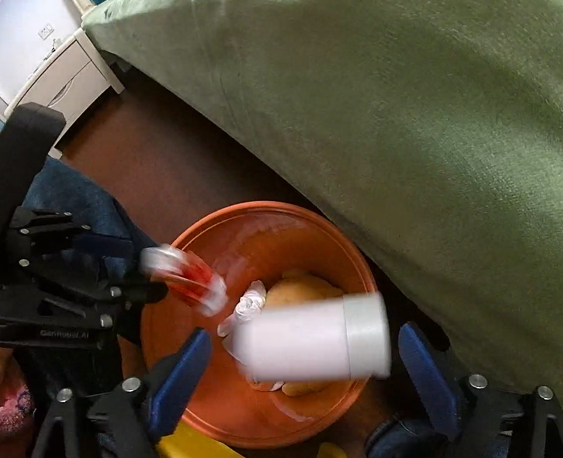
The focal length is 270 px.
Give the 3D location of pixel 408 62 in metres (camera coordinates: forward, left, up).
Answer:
(0.080, -0.046, 0.066)

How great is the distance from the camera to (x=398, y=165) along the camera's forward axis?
12.2 centimetres

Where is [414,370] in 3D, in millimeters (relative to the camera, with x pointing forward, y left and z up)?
(83, -51, -54)

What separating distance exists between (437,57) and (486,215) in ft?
0.217

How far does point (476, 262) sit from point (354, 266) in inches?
5.01

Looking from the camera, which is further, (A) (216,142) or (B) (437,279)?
(A) (216,142)

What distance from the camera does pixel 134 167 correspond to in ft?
2.505

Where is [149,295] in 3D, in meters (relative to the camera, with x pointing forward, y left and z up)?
(0.159, 0.089, -0.042)

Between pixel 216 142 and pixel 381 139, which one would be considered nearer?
pixel 381 139

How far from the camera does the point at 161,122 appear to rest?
2.712 ft

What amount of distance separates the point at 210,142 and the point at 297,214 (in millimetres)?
551

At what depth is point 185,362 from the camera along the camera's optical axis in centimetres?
8.3

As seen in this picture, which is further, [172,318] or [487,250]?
[172,318]

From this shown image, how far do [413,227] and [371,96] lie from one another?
77 mm

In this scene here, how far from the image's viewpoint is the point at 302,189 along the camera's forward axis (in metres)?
0.263

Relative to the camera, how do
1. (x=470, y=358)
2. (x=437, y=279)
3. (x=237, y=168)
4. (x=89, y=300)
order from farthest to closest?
(x=237, y=168) > (x=470, y=358) > (x=437, y=279) > (x=89, y=300)

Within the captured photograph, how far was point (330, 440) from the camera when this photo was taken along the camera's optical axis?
352 millimetres

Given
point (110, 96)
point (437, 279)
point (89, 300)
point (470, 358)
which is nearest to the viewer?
point (89, 300)

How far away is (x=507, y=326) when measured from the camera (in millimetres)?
105

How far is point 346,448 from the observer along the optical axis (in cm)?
33.9

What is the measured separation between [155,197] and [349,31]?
69.1 centimetres

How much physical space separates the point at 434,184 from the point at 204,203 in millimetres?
570

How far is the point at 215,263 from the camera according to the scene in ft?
1.067
